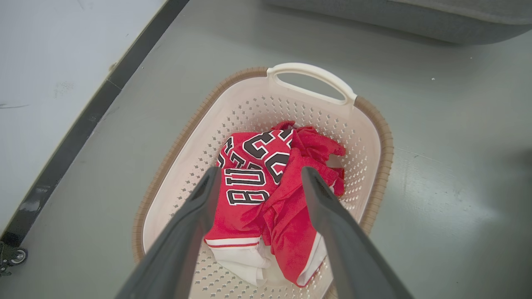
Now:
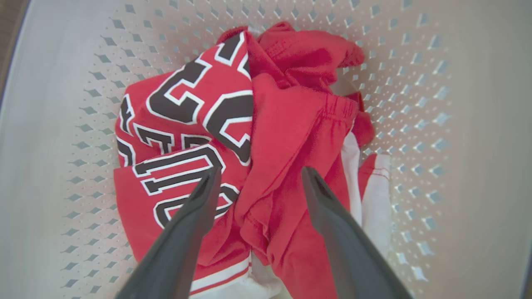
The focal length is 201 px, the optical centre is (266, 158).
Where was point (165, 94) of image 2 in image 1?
[252, 143]
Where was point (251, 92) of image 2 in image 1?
[289, 154]
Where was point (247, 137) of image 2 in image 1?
[281, 172]
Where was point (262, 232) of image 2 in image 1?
[274, 218]
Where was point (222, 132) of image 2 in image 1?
[271, 167]
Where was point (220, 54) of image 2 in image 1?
[280, 134]
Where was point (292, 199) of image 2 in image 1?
[293, 207]
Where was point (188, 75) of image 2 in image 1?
[264, 138]
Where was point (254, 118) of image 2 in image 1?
[287, 165]
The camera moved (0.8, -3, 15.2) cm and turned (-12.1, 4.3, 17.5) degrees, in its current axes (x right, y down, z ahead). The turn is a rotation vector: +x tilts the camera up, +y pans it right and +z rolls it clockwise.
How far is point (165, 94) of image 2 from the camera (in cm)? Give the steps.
Match in image 1: (252, 143)
Lens distortion: small
With the camera's turn undone = (252, 143) rotated by (12.1, -4.3, -17.5) degrees = (225, 107)
Shift in x = 225 − 165 = 60 px
Pixels from centre = 225 − 266 = -41 px
Depth = (focal length × move right − pixels from centre × move ahead) / shift = (201 × 0.8 − (-41) × 15.2) / 60 = (160.8 − (-623.2)) / 60 = 784 / 60 = 13.1 cm
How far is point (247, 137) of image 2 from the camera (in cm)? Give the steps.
Match in image 1: (281, 172)
Lens distortion: small
With the camera's turn undone = (281, 172) rotated by (12.1, -4.3, -17.5) degrees = (263, 127)
Shift in x = 263 − 247 = 16 px
Pixels from centre = 263 − 266 = -3 px
Depth = (focal length × move right − pixels from centre × move ahead) / shift = (201 × 0.8 − (-3) × 15.2) / 16 = (160.8 − (-45.6)) / 16 = 206.4 / 16 = 12.9 cm
